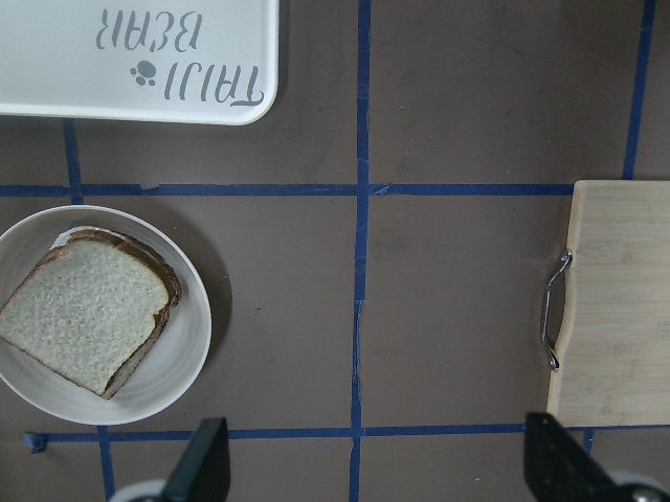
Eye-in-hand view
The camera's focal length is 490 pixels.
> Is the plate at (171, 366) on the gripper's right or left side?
Left.
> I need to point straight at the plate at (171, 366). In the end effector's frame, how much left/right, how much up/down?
165 millimetres left and 80 millimetres down.
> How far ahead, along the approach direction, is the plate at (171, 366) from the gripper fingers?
Approximately 280 millimetres.
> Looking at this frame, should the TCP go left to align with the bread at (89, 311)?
Yes.
